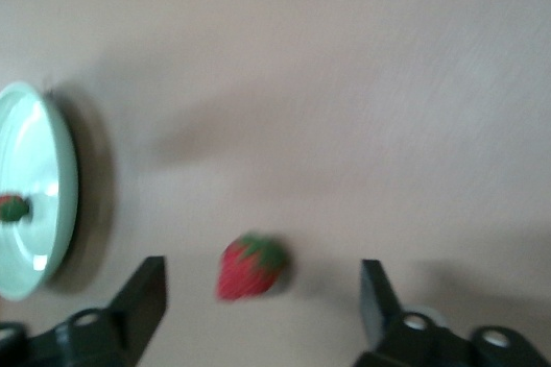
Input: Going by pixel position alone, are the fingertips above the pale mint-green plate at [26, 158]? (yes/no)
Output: no
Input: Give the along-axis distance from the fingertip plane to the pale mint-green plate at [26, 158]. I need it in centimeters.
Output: 24.9 cm
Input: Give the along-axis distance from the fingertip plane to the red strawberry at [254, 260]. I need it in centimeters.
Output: 4.9 cm
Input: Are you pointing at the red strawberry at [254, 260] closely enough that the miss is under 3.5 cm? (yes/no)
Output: yes
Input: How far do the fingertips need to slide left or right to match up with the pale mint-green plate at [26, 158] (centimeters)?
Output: 25.9 cm left
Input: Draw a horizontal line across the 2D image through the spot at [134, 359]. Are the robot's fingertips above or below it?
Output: above
